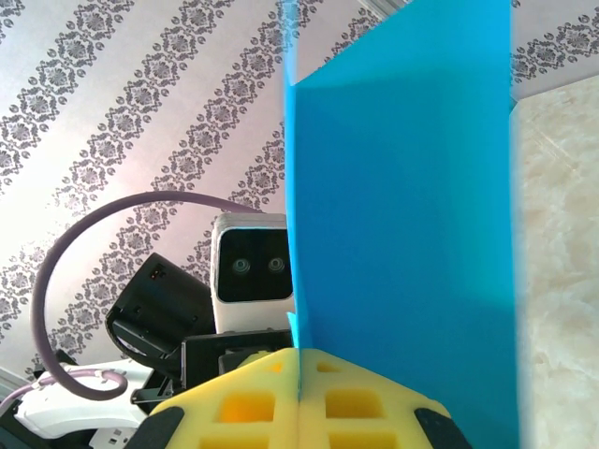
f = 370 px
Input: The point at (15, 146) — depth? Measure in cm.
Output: 70 cm
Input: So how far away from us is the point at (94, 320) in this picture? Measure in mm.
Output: 757 mm
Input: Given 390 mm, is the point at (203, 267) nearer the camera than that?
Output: No
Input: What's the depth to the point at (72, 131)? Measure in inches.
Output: 28 in
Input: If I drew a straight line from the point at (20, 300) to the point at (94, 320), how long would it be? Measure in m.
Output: 0.15 m
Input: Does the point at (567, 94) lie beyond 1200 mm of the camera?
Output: No
